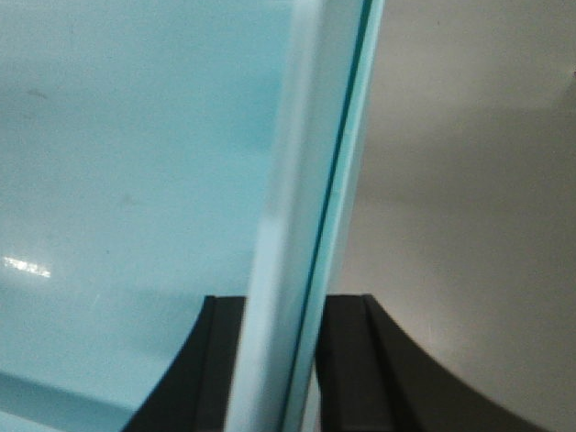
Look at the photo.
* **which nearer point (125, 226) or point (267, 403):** Point (267, 403).
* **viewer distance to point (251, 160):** 18.2 cm.
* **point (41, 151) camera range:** 20.9 cm.
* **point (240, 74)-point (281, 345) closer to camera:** Point (281, 345).
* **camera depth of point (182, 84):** 19.0 cm.
